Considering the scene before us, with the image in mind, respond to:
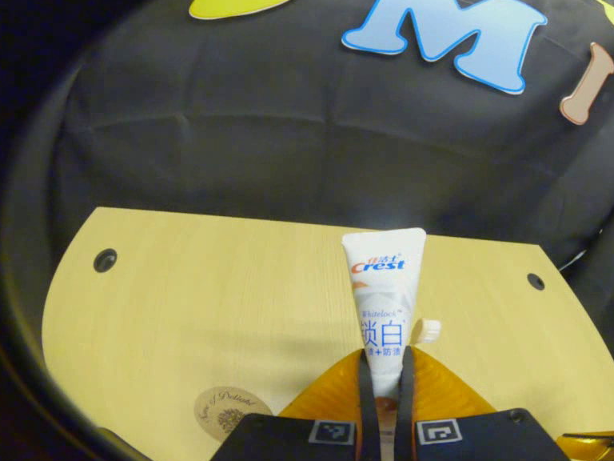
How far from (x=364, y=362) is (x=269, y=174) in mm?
539

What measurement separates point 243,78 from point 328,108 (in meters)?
0.209

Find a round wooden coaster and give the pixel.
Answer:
(225, 412)

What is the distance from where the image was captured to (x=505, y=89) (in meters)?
0.349

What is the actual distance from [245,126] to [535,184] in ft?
2.572

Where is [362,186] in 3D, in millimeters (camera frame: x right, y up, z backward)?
(130, 120, -591)

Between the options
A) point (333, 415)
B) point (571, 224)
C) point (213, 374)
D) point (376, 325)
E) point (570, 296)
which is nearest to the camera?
point (333, 415)

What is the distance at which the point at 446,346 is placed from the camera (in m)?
0.299

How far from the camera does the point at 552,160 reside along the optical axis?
423mm

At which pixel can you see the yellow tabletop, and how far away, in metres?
(209, 306), 0.351 metres

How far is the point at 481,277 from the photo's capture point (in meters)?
0.414

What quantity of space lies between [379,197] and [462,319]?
38.3 centimetres

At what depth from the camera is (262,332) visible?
329 millimetres

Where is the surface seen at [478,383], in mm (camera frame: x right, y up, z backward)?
(225, -260, -240)

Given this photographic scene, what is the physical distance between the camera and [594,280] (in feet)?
1.425

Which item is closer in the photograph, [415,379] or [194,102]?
[415,379]

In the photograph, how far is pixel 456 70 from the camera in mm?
364

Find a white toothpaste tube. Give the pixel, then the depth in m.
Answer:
(385, 290), 0.117 m

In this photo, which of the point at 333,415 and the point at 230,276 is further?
the point at 230,276

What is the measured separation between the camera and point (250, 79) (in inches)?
17.44
